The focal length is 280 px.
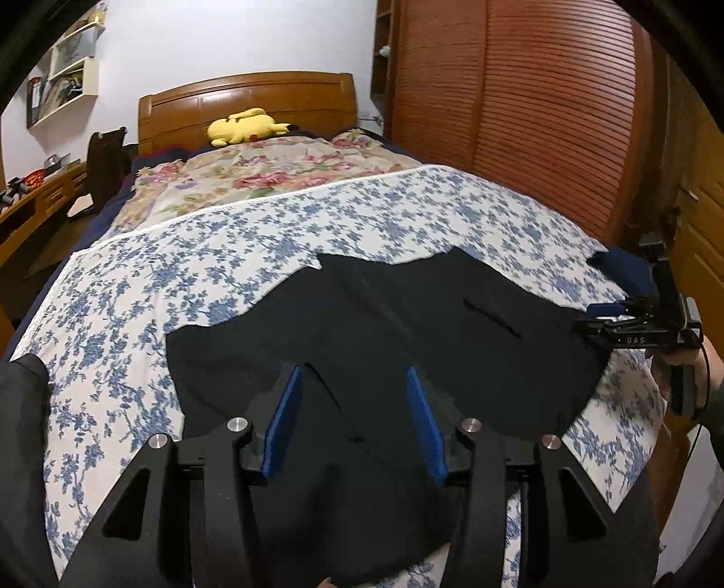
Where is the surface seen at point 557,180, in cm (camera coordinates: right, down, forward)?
(66.4, -41.3, 67.9)

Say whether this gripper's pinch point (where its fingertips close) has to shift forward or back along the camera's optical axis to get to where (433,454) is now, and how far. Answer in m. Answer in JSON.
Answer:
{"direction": "back", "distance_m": 0.057}

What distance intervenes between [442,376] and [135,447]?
32.5 cm

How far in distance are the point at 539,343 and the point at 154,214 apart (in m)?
0.942

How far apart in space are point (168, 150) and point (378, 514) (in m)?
1.709

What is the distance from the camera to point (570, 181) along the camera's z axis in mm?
632

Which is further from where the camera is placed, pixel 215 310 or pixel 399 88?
pixel 399 88

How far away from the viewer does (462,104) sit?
36.23 inches

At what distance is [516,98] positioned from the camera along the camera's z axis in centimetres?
67.9

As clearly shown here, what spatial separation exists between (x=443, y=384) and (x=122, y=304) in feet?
1.557

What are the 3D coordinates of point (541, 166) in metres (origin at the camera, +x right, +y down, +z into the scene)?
(0.634, -0.478, 0.717)

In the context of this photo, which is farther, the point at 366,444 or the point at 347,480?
the point at 366,444

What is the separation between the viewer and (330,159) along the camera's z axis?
3.490 feet

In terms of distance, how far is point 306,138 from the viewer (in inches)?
51.56

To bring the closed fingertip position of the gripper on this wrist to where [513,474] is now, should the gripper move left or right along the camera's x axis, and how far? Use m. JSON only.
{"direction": "right", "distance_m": 0.048}

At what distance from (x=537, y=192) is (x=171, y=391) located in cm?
109.7

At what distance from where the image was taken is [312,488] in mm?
184

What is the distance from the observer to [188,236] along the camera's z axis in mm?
509

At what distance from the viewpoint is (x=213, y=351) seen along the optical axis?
0.280m

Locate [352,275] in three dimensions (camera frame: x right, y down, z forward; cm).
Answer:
(-0.5, -4.4, 40.3)

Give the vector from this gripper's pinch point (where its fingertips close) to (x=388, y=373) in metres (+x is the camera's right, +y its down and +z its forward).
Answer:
(0.033, 0.033, 0.147)

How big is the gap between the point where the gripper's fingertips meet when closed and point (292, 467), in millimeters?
126

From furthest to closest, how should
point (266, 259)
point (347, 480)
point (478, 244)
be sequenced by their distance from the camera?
point (478, 244) → point (266, 259) → point (347, 480)

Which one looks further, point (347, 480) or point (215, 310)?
point (215, 310)

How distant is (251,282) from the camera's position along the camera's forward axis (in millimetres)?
395

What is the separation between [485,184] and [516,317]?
0.578 metres

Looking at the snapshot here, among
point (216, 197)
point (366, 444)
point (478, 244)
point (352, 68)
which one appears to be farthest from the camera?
point (352, 68)
